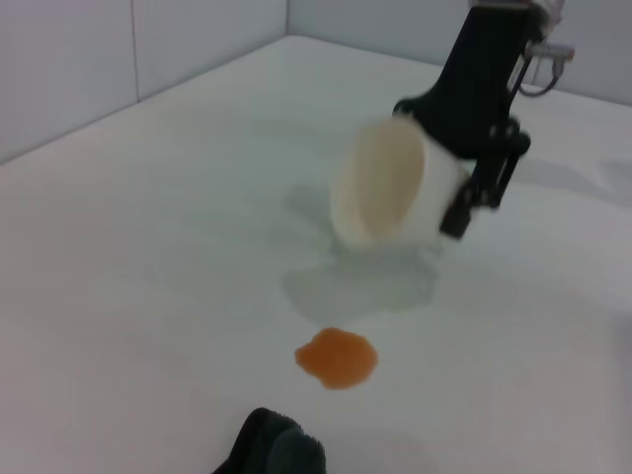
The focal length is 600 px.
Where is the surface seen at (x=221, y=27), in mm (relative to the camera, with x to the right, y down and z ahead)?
(-112, -272, 774)

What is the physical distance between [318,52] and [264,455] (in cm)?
72.3

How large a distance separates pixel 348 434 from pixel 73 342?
0.170m

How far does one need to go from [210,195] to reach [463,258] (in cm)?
21.8

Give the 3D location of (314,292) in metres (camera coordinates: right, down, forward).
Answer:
(0.004, 0.037, 0.421)

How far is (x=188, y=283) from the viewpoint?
0.415 m

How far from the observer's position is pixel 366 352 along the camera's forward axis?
14.86 inches

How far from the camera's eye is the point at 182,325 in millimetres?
380

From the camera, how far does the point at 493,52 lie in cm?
37.7

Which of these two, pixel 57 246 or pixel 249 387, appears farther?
pixel 57 246

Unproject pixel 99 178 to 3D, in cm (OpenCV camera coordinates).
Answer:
(-18.1, -5.3, 52.1)

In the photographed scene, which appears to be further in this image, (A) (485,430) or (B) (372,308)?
(B) (372,308)

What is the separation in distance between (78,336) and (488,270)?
29.7 centimetres

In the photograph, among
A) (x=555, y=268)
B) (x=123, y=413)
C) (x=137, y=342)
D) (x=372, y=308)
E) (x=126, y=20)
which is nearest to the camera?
(x=123, y=413)

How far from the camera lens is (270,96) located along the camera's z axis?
726 millimetres

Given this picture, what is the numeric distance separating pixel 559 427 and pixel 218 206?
0.986 ft

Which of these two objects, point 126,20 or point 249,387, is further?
point 126,20

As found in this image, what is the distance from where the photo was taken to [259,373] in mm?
353

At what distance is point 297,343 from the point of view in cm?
37.7

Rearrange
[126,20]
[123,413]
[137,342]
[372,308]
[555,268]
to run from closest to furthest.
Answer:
1. [123,413]
2. [137,342]
3. [372,308]
4. [555,268]
5. [126,20]

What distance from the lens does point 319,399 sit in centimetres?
34.1

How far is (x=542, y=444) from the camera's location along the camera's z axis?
0.332 meters

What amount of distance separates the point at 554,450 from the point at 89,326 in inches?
10.93
